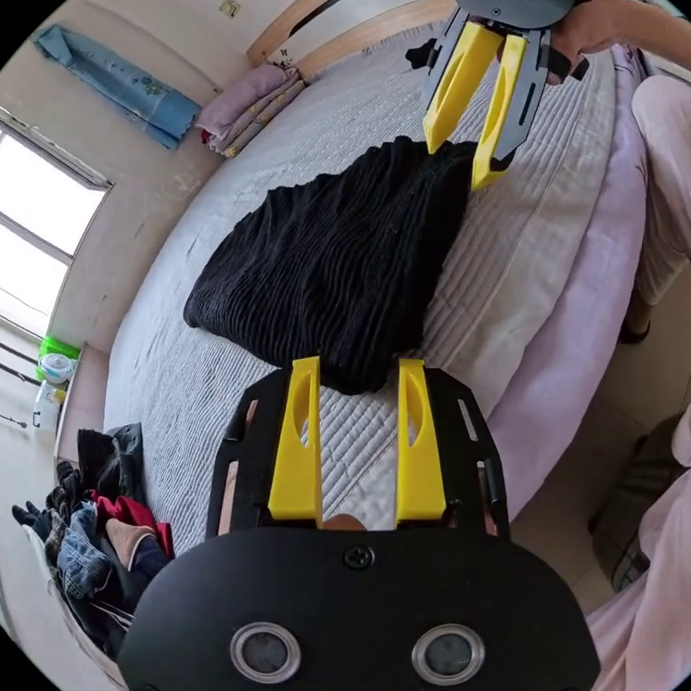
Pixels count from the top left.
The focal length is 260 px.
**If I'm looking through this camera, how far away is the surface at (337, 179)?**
Looks like 285 mm.

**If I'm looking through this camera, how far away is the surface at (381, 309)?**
Looks like 160 mm.

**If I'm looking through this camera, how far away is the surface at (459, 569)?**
Looks like 39 mm.

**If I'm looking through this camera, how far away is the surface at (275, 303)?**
Looks like 224 mm.

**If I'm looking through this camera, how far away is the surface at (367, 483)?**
Looks like 155 mm.

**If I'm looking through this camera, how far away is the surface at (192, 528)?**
Looks like 247 mm.

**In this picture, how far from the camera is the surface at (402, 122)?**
Approximately 304 mm.

